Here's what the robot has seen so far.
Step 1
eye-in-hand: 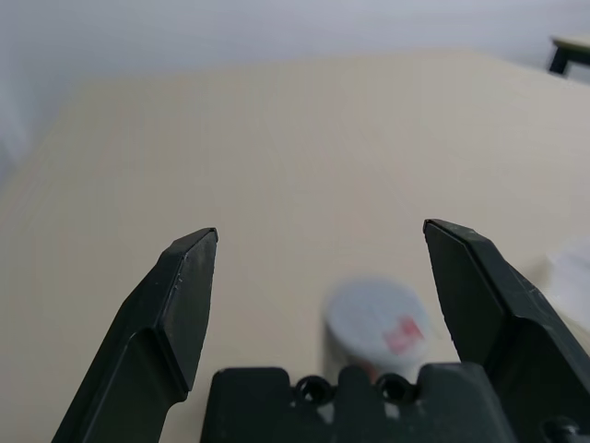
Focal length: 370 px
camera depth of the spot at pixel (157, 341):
3 inches
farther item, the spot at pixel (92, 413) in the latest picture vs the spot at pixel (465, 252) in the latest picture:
the spot at pixel (465, 252) in the latest picture
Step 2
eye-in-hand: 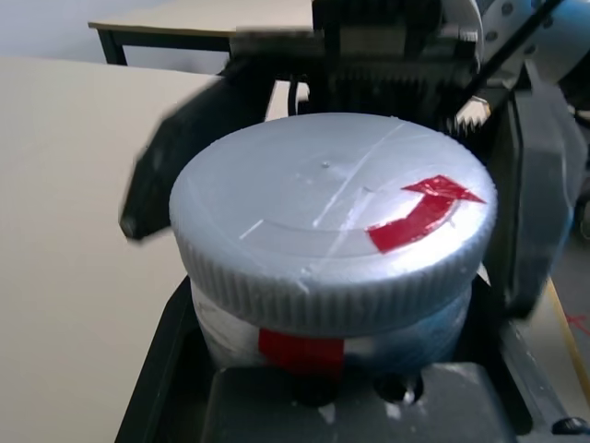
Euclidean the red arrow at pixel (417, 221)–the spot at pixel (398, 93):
4 inches
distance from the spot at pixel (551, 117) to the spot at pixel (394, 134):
2 inches
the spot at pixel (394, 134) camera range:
3 inches
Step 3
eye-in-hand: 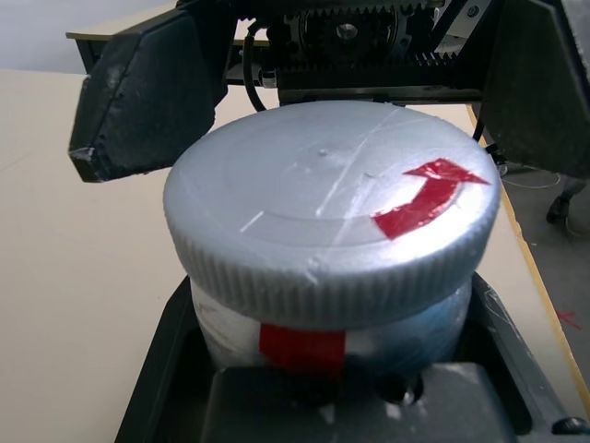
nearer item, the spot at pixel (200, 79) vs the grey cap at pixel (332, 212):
the grey cap at pixel (332, 212)
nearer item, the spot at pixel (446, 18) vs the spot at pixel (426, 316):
the spot at pixel (426, 316)
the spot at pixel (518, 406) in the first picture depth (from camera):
3 inches
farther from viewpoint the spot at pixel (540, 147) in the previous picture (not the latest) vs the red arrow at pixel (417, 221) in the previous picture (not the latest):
the spot at pixel (540, 147) in the previous picture (not the latest)
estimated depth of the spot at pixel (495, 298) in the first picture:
3 inches
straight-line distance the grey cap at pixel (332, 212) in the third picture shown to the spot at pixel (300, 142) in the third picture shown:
1 inch
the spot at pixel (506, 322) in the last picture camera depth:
3 inches
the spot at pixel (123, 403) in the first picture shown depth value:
3 inches
